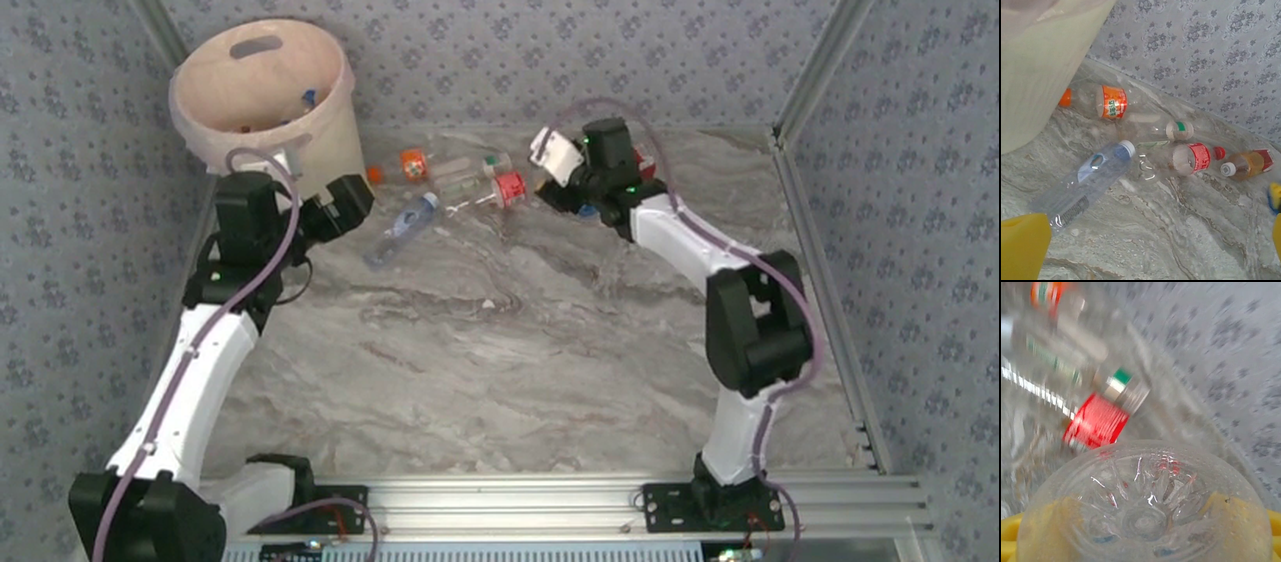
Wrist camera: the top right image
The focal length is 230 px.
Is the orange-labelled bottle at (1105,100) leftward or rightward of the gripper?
left
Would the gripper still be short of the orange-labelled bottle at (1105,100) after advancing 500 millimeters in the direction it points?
No
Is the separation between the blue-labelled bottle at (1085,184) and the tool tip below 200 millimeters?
No
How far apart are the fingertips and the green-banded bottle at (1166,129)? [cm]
39.0
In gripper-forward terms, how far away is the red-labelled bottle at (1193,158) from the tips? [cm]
31.4
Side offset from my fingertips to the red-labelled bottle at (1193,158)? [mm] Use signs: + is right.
63
